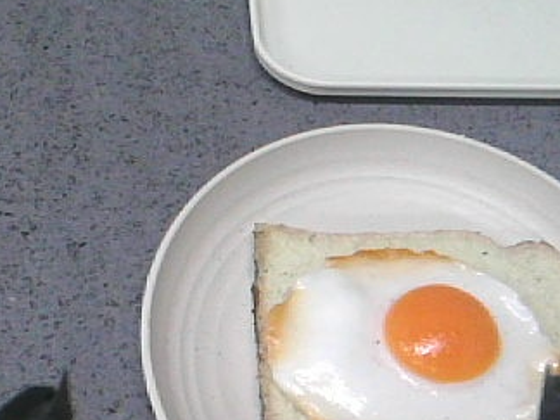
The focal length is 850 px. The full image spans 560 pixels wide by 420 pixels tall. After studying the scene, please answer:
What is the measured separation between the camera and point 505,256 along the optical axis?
0.34 metres

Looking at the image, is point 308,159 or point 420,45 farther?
point 420,45

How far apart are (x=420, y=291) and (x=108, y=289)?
12.1 centimetres

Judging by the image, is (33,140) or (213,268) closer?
(213,268)

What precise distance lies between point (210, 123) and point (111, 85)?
50 millimetres

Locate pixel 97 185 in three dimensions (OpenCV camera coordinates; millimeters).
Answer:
(-78, -10, 363)

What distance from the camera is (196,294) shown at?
325 mm

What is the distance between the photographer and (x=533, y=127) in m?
0.41

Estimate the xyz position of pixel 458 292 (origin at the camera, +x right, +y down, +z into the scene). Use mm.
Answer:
(67, 31, 313)

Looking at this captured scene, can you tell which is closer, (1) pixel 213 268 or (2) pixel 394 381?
(2) pixel 394 381

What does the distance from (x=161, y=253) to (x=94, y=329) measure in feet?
0.14

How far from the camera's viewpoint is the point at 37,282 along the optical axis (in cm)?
33.1

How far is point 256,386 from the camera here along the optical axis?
1.021ft

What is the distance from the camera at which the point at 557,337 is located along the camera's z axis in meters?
0.32

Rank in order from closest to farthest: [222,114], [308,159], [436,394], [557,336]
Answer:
1. [436,394]
2. [557,336]
3. [308,159]
4. [222,114]

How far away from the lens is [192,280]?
0.33 m

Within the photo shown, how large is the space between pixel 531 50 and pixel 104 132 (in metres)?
0.23

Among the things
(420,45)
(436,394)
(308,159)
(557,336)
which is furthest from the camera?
(420,45)

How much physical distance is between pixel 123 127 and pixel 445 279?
0.529 ft

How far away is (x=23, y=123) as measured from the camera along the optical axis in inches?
14.98

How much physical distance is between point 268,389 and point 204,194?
8.2 centimetres

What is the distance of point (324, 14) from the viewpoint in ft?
1.46

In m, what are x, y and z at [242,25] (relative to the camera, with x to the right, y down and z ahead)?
(-0.019, -0.094, 0.436)
